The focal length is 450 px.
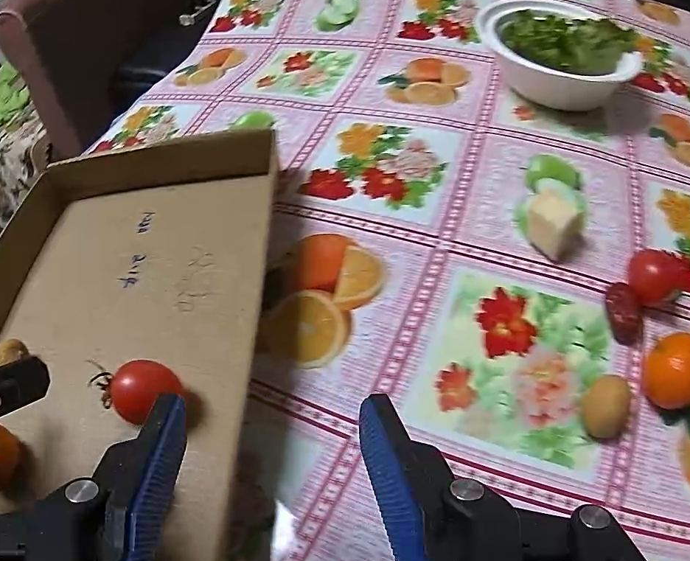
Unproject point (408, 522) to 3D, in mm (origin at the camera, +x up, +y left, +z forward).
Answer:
(-46, -14, 78)

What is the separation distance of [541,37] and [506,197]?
0.543ft

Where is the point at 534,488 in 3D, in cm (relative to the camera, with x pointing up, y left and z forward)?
(-8.8, -8.5, 17.0)

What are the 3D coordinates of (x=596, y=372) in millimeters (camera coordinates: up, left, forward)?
(-44, -127, 199)

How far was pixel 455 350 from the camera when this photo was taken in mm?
219

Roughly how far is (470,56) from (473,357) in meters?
0.318

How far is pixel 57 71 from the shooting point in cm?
103.4

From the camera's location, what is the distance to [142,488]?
7.5 centimetres

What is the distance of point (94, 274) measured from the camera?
0.895ft

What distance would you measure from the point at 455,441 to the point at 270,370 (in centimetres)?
9.7

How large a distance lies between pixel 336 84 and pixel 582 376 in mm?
324

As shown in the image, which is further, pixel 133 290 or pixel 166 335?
pixel 133 290

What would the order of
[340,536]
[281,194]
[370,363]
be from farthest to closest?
[281,194] > [370,363] > [340,536]

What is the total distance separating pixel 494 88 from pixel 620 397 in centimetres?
29.3

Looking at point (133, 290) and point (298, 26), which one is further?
point (298, 26)

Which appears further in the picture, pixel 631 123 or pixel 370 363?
pixel 631 123

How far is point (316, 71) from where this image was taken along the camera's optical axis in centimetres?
41.6

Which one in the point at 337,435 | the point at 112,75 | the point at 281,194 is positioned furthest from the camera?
the point at 112,75

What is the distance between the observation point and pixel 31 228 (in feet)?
0.964

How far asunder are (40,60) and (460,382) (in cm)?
135.8

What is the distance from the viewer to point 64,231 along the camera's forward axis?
309 millimetres

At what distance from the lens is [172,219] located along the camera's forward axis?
30.0 cm

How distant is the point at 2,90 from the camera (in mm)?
1686
